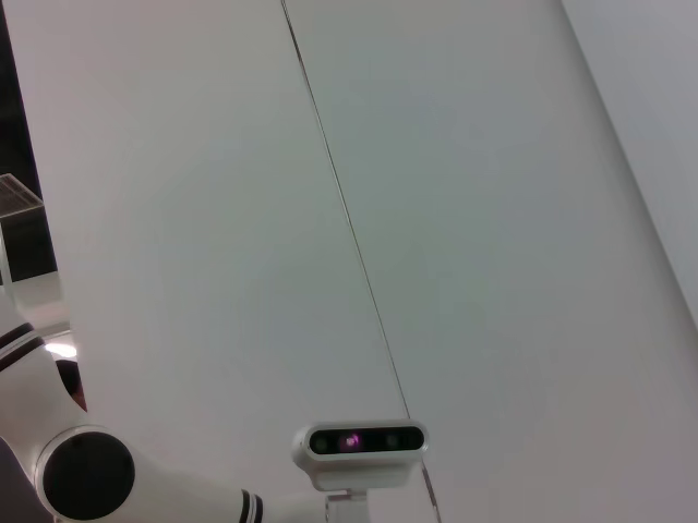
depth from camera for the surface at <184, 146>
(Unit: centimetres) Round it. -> 87 centimeters.
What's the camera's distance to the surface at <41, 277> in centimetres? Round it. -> 315 centimeters.
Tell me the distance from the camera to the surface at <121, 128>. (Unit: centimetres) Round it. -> 88 centimeters.
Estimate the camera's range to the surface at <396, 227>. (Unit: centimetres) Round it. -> 85 centimeters.
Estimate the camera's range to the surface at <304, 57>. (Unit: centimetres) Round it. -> 90 centimeters.
